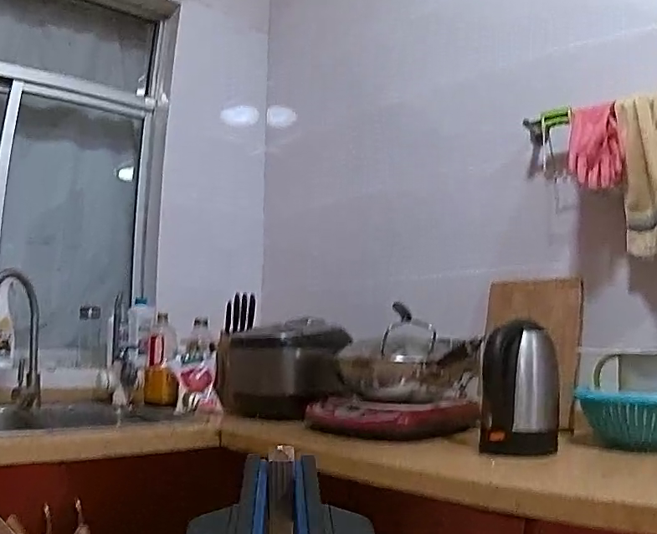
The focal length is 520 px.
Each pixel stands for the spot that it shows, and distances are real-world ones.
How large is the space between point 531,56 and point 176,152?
1214 millimetres

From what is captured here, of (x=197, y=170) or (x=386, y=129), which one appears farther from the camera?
(x=197, y=170)

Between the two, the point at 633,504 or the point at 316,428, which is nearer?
the point at 633,504

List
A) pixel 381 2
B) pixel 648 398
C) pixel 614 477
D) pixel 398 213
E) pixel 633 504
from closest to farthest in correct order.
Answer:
pixel 633 504
pixel 614 477
pixel 648 398
pixel 398 213
pixel 381 2

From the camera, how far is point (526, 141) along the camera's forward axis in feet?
4.194

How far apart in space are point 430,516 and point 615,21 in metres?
1.276

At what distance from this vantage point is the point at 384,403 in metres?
1.043

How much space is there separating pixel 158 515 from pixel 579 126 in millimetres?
1274

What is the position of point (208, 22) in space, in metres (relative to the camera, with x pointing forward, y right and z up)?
(1.925, -0.463, 1.027)

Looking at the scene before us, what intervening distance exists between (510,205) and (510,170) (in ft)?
0.318

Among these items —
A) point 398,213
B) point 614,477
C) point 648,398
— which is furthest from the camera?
point 398,213

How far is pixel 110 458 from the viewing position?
35.46 inches

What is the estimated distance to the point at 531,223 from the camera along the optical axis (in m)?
1.245

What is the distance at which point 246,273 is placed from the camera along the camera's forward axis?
1.910 metres

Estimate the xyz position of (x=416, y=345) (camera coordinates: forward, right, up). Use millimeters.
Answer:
(1039, 181, -157)

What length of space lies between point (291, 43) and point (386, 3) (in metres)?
0.503

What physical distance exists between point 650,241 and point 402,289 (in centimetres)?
74.0

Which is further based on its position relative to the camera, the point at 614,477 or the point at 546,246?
the point at 546,246

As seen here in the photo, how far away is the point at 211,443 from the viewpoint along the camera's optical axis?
3.505 ft

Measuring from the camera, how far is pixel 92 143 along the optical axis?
5.746ft

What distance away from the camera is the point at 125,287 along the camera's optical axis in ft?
5.710

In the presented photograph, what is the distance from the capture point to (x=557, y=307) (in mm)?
1137

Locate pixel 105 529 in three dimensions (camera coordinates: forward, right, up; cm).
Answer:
(85.7, -44.0, -51.2)
